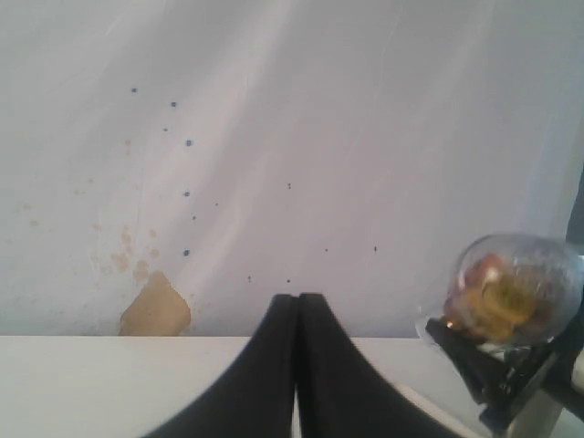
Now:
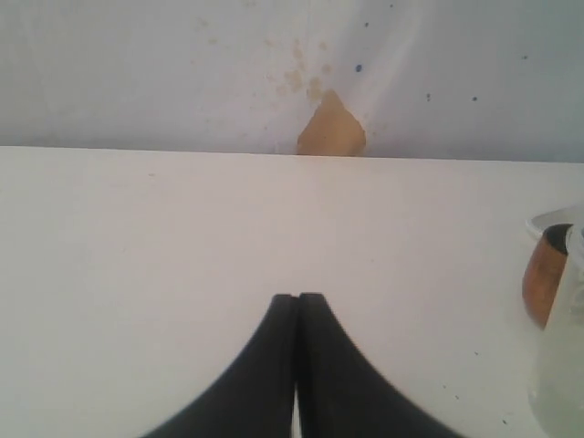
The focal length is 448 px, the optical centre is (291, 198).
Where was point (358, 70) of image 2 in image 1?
[185, 254]
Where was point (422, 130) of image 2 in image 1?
[244, 307]
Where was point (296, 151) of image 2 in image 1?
[118, 329]
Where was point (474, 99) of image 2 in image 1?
[288, 280]
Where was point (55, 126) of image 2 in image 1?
out of view
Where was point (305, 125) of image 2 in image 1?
[129, 303]
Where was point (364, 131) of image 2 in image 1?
[190, 309]
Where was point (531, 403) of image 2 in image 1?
out of view
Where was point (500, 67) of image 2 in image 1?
[307, 258]
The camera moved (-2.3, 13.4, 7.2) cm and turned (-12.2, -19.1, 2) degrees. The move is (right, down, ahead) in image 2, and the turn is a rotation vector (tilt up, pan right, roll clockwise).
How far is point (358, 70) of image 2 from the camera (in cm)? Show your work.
In image 1: (185, 254)
Lens distortion: small
Without the rotation = (185, 254) rotated by (12.2, 19.1, -2) degrees = (337, 158)
Shift in y = 158 - 70 = 88 px
Pixels from centre = 158 - 198 = -40 px
Depth = (focal length * move down - pixels from centre * move ahead) / shift = (448 * 13.4 - (-40) * 7.2) / 88 = (6003.2 - (-288)) / 88 = 6291.2 / 88 = 71.5 cm
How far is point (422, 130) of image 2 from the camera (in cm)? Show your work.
In image 1: (244, 307)
Lens distortion: small
Without the rotation = (244, 307) rotated by (12.2, 19.1, -2) degrees = (397, 209)
Shift in y = 209 - 130 = 79 px
Pixels from centre = 209 - 198 = 11 px
Depth = (focal length * move down - pixels from centre * move ahead) / shift = (448 * 13.4 - 11 * 7.2) / 79 = (6003.2 - 79.2) / 79 = 5924 / 79 = 75.0 cm
